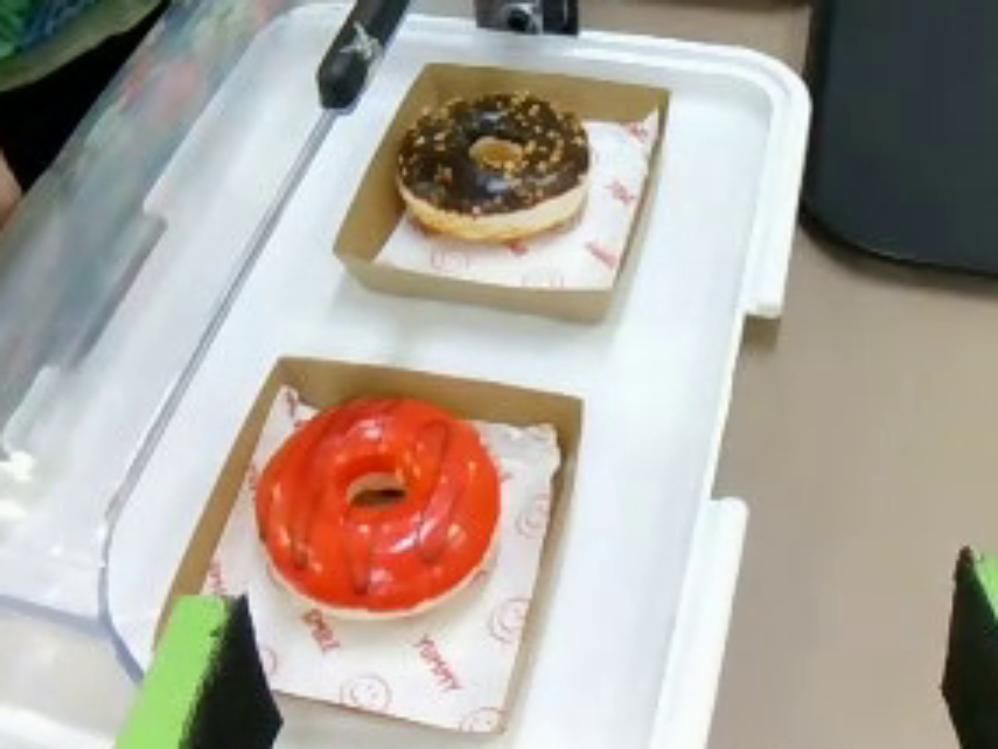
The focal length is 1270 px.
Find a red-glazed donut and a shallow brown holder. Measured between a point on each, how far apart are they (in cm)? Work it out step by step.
Red-glazed donut: at (379, 498), depth ~ 47.0 cm
Shallow brown holder: at (597, 99), depth ~ 64.5 cm
Offset across the image ~ 19.1 cm
Depth offset = 64.5 - 47.0 = 17.5 cm
Distance = sqrt(offset across the image**2 + depth offset**2) = sqrt(19.1**2 + 17.5**2) = 25.9 cm
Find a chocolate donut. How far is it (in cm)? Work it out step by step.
Position in the image: (495, 166)
Edge pixels: (397, 166), (590, 166)
Size in the image = 590 - 397 = 193 px
True size ~ 9.1 cm
Depth = focal length * true size / size in the image = 1270 * 9.1 / 193 = 59.9 cm
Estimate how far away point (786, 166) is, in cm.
59.6
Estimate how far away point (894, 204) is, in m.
0.61
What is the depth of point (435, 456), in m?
0.47
